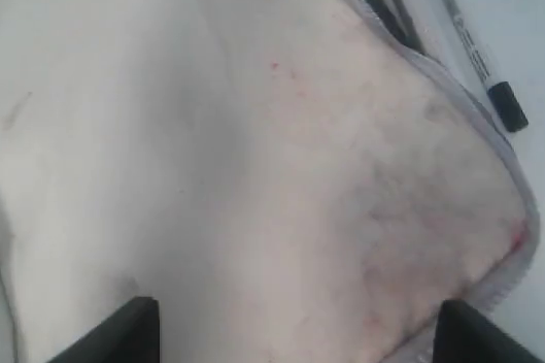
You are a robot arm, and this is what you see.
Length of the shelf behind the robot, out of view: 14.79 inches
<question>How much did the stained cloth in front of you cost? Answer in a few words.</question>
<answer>I can't tell its price.</answer>
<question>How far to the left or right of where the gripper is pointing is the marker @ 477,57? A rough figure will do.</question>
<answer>12 cm to the right.</answer>
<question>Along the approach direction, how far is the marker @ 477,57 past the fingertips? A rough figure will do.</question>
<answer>Approx. 24 cm.</answer>
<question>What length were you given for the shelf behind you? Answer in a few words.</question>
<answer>14.79 inches</answer>
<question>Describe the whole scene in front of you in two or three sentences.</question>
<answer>A pale cloth with a grey stitched edge and dark, smudgy stains covers most of the view. Near the top right, a white pen-like object with a black cap lies on a white surface beside the cloth, with another dark, slim object partly in view next to it. The dark tips of my gripper show at the bottom edge.</answer>
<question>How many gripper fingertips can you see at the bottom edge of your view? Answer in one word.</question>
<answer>Two</answer>
